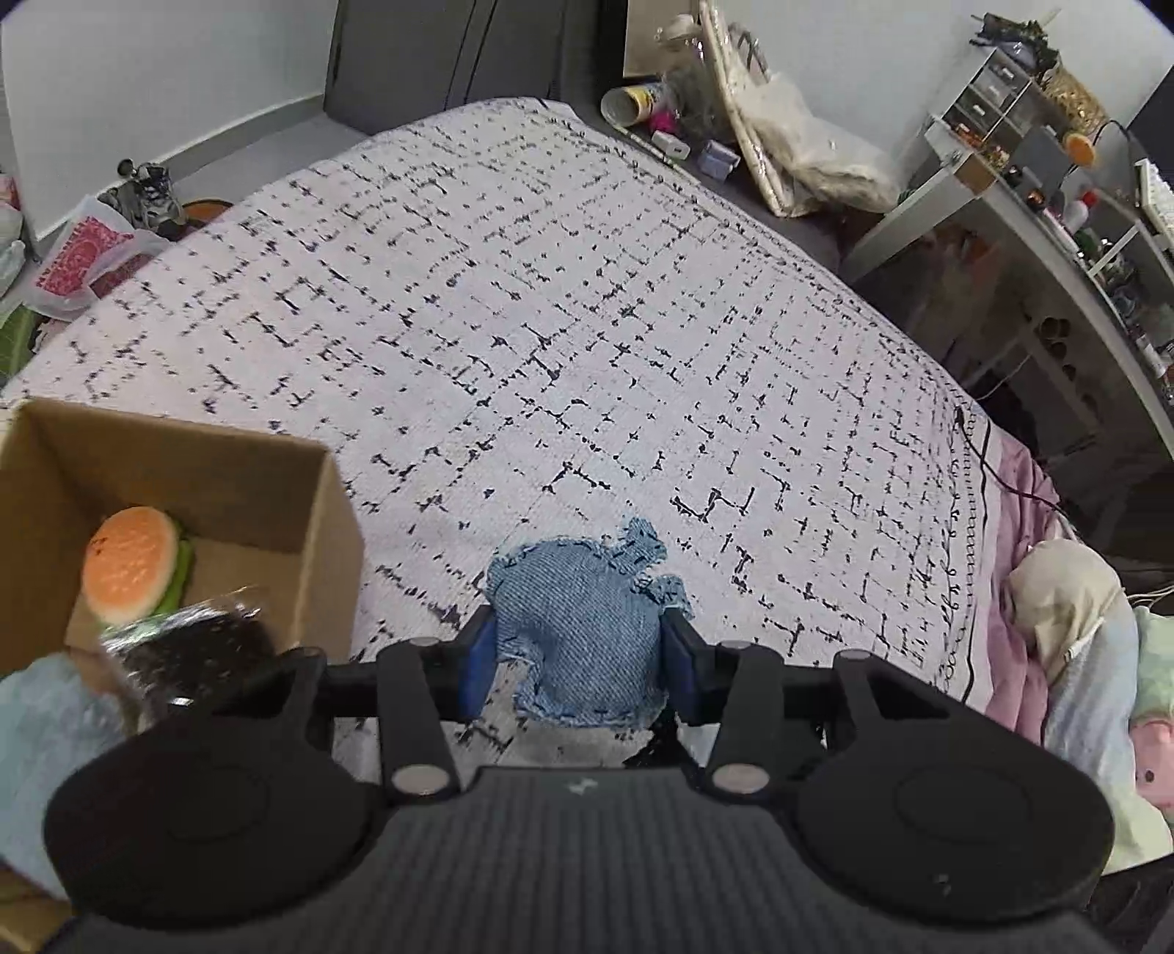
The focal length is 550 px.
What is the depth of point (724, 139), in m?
0.64
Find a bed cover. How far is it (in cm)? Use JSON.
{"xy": [527, 332], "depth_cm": 34.2}
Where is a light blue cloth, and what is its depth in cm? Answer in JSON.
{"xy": [577, 607], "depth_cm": 14.0}
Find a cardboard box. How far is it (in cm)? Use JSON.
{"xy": [263, 508], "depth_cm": 19.5}
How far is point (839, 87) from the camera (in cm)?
69.3
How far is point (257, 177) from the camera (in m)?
0.99
